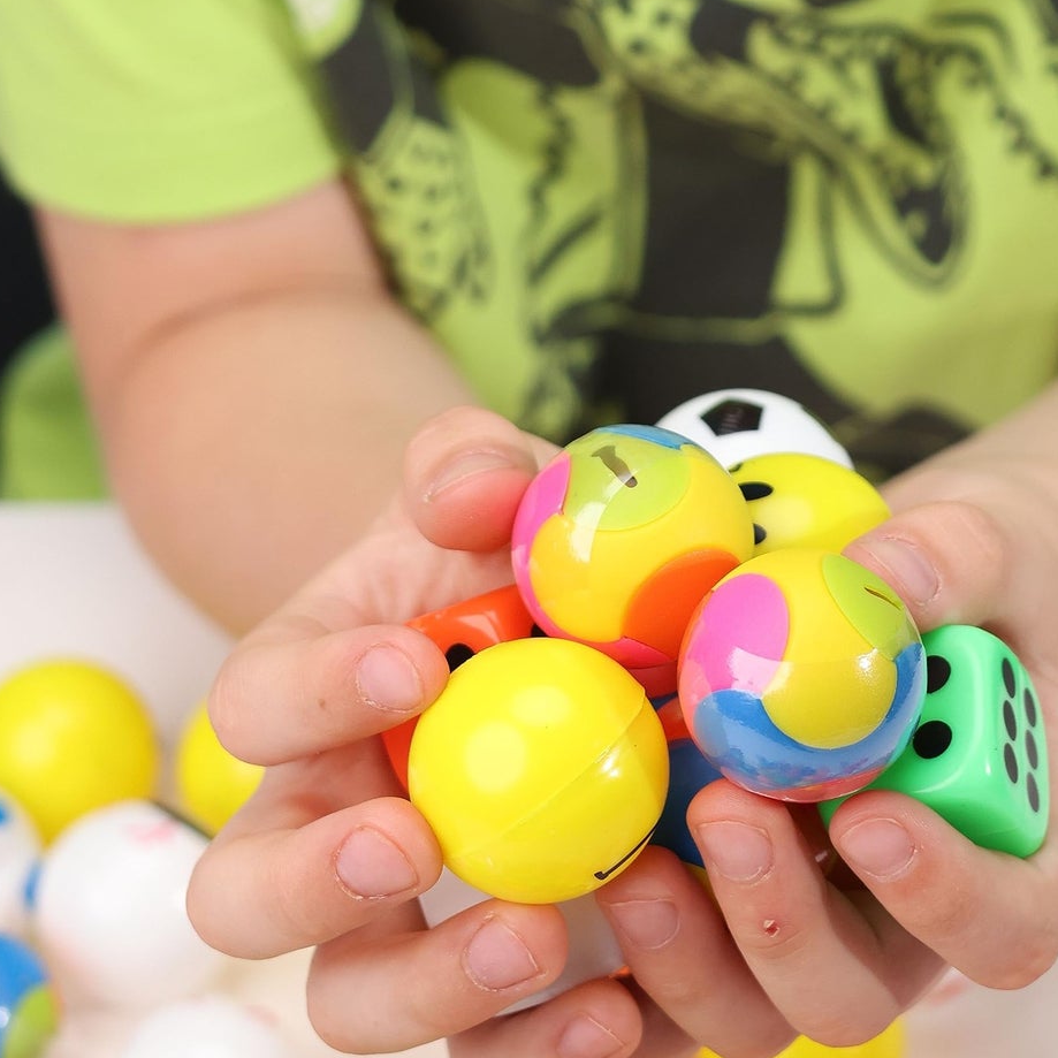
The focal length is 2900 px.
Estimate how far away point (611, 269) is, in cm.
56.2
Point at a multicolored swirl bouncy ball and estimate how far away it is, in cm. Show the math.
Pixel: (626, 542)
Opposite edges: (590, 642), (669, 433)
Size in pixels = sqrt((669 - 590)**2 + (642 - 433)**2) = 223 px
True size ~ 2.9 cm
Distance from the camera = focal length * true size / size in pixels = 2900 * 2.9 / 223 = 37.7 cm
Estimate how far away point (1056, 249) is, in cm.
54.0
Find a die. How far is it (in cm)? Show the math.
Pixel: (977, 744)
Opposite edges: (959, 625), (997, 852)
Size in pixels = sqrt((997 - 959)**2 + (852 - 625)**2) = 230 px
True size ~ 2.9 cm
Distance from the camera = focal length * true size / size in pixels = 2900 * 2.9 / 230 = 36.6 cm
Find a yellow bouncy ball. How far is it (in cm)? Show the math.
Pixel: (540, 770)
Opposite edges: (523, 900), (553, 640)
Size in pixels = sqrt((553 - 523)**2 + (900 - 640)**2) = 262 px
True size ~ 3.2 cm
Distance from the camera = focal length * true size / size in pixels = 2900 * 3.2 / 262 = 35.4 cm
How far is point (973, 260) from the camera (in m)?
0.539
